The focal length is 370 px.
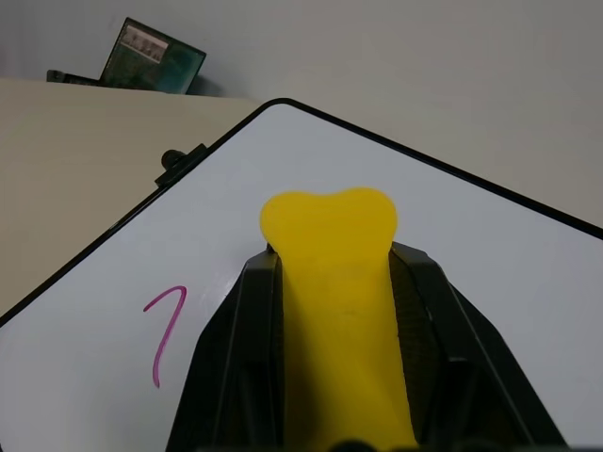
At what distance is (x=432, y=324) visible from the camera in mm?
66

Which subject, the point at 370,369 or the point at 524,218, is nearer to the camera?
the point at 370,369

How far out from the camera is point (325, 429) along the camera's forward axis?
0.261 ft

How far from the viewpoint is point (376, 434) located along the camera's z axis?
0.260 feet

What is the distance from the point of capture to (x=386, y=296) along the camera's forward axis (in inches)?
3.62

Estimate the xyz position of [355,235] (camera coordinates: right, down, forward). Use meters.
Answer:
(0.016, 0.003, 0.098)

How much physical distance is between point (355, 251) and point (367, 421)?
0.039 meters

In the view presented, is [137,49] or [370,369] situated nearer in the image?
[370,369]

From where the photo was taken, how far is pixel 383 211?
10.2 centimetres

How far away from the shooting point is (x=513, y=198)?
0.157 metres

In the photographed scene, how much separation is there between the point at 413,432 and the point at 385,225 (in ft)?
0.161

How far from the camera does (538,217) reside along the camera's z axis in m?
0.152

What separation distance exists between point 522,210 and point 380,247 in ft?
0.307

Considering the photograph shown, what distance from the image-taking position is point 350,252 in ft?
0.316

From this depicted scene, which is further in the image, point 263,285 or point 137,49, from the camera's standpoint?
point 137,49

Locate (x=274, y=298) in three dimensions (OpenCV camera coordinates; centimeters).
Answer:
(-0.5, 1.5, 7.7)

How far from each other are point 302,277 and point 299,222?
1.5 centimetres

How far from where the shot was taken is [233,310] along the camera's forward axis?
73 millimetres

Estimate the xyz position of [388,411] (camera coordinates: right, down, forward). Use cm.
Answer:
(2.0, 4.1, 8.1)

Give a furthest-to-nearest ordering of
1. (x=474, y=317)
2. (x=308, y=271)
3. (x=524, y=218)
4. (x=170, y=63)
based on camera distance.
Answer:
(x=170, y=63), (x=524, y=218), (x=308, y=271), (x=474, y=317)

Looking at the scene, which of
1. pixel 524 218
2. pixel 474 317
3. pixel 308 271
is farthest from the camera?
pixel 524 218

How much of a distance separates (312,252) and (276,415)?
0.137 ft
